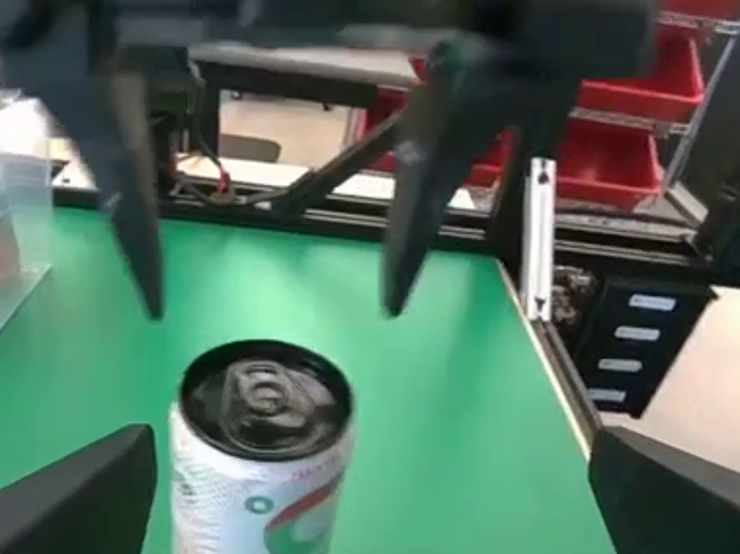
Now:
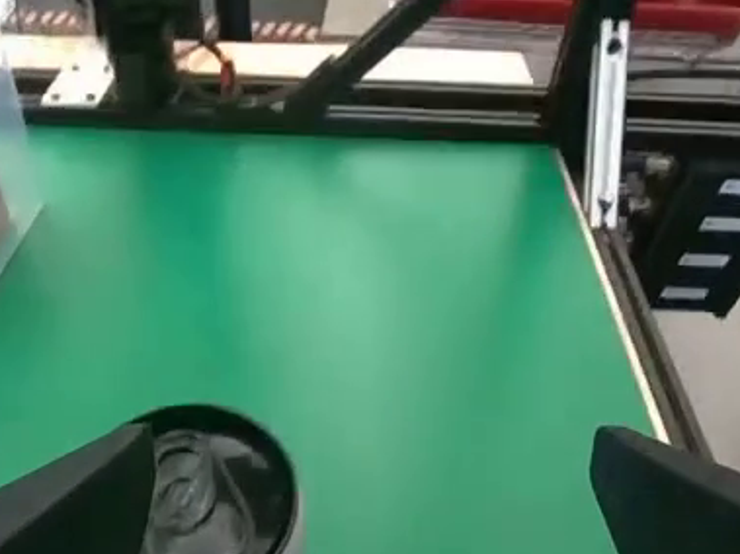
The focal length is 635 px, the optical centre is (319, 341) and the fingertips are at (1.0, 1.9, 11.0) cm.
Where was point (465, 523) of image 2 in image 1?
[444, 542]
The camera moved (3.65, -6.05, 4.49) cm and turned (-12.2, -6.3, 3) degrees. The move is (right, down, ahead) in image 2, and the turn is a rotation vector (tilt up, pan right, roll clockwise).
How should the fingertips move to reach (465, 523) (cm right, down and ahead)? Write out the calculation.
Same point in image 1: (444, 542)
Lens distortion: small
Corrected for the turn = (444, 542) rotated by (12.2, 6.3, -3) degrees = (519, 396)
Parallax in y = 396 - 523 = -127 px
Pixels from centre = 396 - 341 = 55 px
Depth = (focal length × move down - pixels from centre × move ahead) / parallax = (635 × (-6.05) - 55 × 4.49) / (-127) = (-3841.75 - 246.95) / (-127) = -4088.7 / (-127) = 32.2 cm
Right of the camera = (x - centre x) × depth / focal length = (465 - 319) × 32.2 / 635 = 7.4 cm
Down from the camera = (y - centre y) × depth / focal length = (523 - 341) × 32.2 / 635 = 9.2 cm
From the fingertips = (right, down, depth) - fingertips = (7.4, 9.2, 32.2) - (1.0, 1.9, 11.0) = (6.4, 7.3, 21.2) cm
Between the fingers? no
